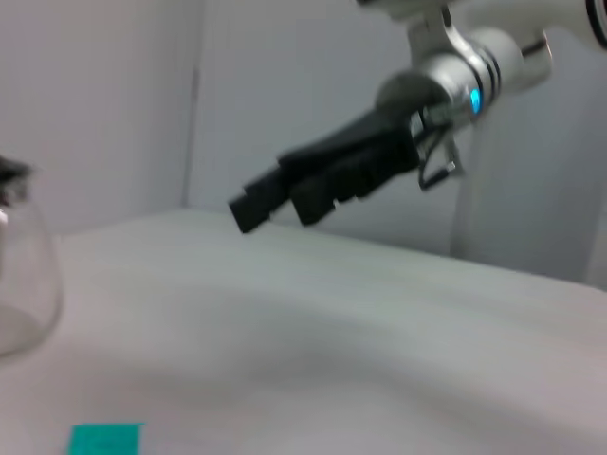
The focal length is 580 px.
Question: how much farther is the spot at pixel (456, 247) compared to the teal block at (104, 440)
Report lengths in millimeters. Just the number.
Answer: 521

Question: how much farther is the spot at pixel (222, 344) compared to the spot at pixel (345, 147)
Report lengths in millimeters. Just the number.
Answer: 85

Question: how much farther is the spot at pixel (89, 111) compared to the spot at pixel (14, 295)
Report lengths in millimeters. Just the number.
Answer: 285

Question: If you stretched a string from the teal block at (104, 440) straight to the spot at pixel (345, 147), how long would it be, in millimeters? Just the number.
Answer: 198

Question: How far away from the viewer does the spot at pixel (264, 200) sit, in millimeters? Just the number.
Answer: 330

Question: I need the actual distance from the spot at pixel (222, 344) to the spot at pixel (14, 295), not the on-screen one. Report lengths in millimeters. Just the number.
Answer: 140

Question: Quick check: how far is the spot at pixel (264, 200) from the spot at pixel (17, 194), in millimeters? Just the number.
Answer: 153

